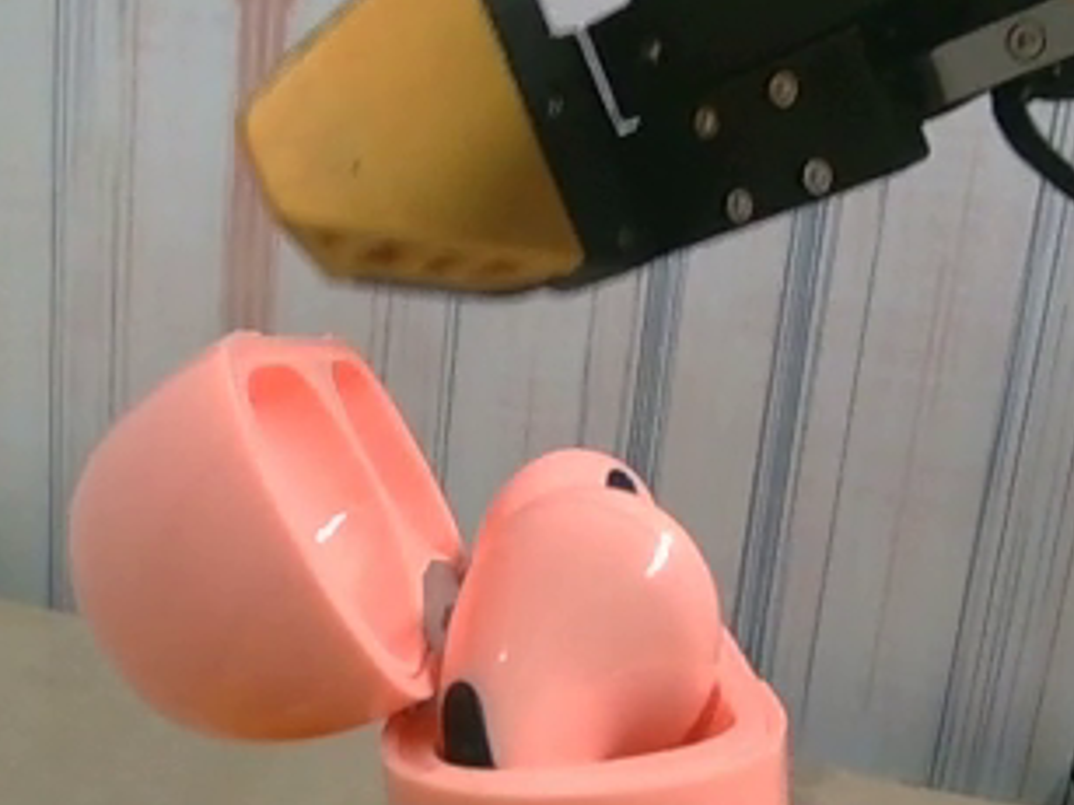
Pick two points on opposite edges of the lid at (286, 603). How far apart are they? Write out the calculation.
Physical span ≈ 2.2 cm
Edges: (173, 377), (348, 727)
Span in pixels = √((348 − 173)² + (727 − 377)²) = 391 px
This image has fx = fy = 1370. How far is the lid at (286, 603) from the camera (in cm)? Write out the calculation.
Depth = focal length × physical span / span in pixels = 1370 × 2.2 / 391 = 7.7 cm
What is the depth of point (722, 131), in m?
0.226
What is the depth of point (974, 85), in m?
0.208
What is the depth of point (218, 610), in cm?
7.5
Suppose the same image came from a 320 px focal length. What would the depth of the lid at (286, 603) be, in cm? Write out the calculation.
Depth = focal length × physical span / span in pixels = 320 × 2.2 / 391 = 1.8 cm
